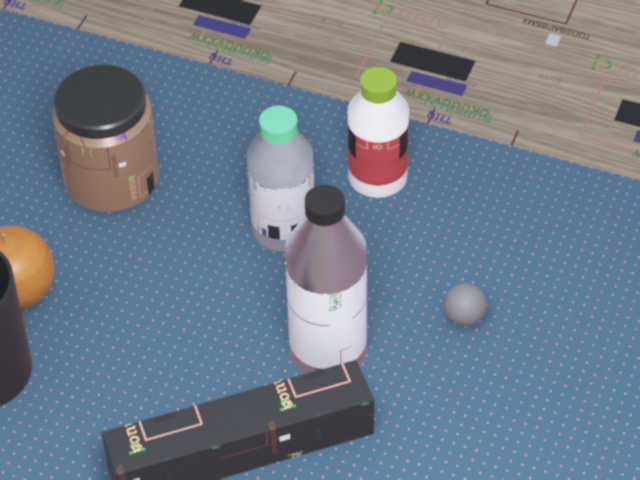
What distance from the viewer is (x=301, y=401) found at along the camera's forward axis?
1.506 m

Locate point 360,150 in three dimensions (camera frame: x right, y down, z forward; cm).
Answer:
(3.4, -7.6, 166.4)

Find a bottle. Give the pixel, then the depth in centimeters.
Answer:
(378, 135), 164.3 centimeters

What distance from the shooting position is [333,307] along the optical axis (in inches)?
59.28

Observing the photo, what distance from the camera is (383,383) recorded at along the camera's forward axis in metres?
1.574

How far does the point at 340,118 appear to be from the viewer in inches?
69.45

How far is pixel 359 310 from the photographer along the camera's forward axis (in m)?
1.529

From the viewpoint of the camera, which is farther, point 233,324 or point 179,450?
point 233,324

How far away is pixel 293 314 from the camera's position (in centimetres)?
153.5

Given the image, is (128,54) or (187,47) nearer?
(128,54)

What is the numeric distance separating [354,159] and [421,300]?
0.141m

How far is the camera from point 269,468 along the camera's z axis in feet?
4.997

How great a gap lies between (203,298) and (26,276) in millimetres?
149

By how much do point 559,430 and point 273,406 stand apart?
227 mm

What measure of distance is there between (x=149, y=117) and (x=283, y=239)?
0.152 meters

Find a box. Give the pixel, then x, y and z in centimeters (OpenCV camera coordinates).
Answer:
(245, 428), at (-5.6, 14.3, 149.1)

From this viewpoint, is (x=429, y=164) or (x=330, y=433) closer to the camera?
(x=330, y=433)

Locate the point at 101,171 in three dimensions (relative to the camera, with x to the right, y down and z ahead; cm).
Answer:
(-18.3, -5.7, 165.0)

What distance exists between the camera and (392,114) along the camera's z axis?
1638mm
